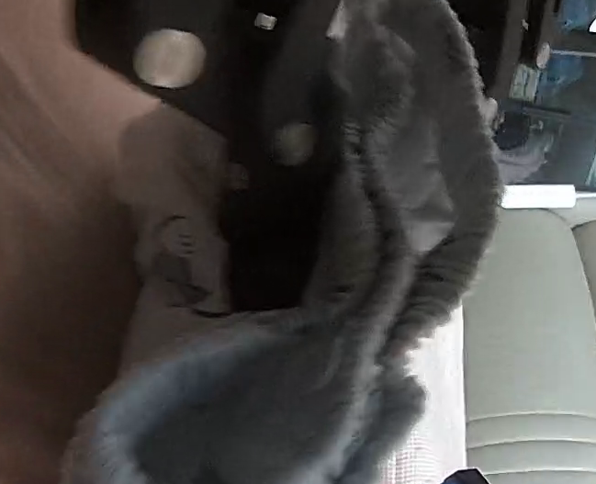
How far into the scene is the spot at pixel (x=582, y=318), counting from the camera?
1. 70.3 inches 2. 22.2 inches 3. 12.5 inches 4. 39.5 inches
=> 4
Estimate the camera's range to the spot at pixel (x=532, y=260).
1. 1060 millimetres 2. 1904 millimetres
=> 1
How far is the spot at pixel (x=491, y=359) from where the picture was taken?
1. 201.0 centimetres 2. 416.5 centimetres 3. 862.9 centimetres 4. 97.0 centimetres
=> 4
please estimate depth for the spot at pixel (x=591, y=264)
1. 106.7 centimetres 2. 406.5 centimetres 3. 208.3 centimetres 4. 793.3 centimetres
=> 1
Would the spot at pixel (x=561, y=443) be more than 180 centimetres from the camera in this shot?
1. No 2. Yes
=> 1
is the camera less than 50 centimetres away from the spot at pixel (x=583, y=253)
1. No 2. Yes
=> 1
